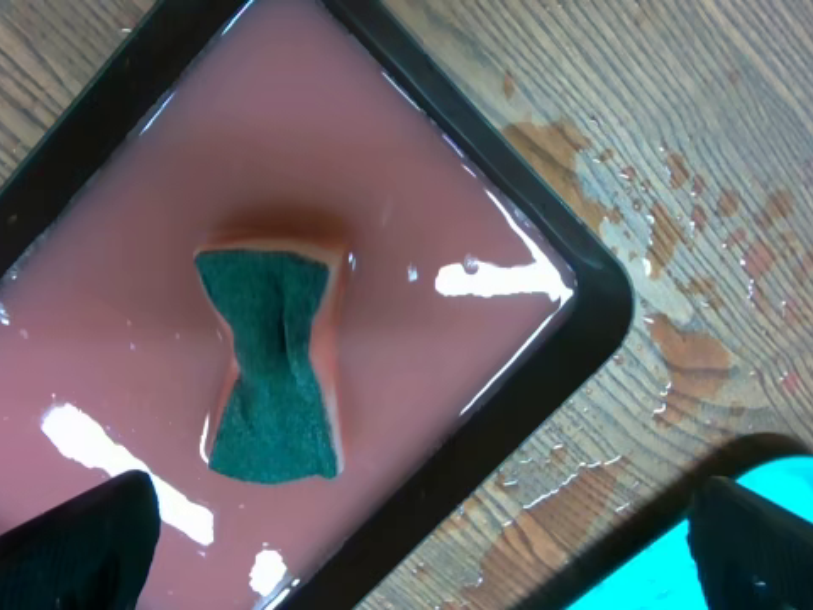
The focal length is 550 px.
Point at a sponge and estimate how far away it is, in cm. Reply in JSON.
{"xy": [275, 366], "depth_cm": 19.8}
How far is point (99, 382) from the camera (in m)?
0.22
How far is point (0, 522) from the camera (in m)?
0.22
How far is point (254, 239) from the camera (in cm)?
21.1
